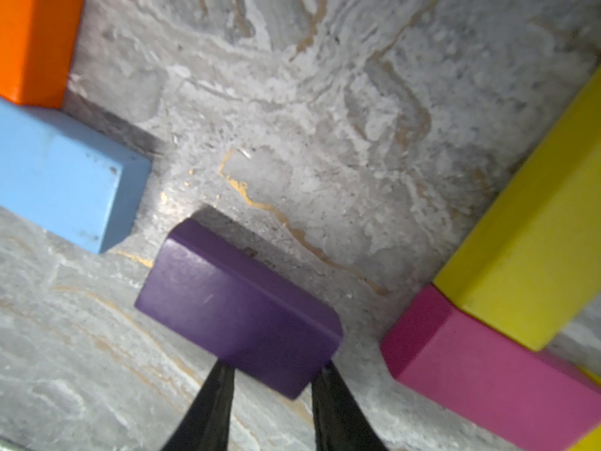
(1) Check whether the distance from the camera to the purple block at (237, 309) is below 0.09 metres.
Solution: Yes.
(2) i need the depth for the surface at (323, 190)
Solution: 0.080 metres.
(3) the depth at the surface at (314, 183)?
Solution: 0.080 metres.
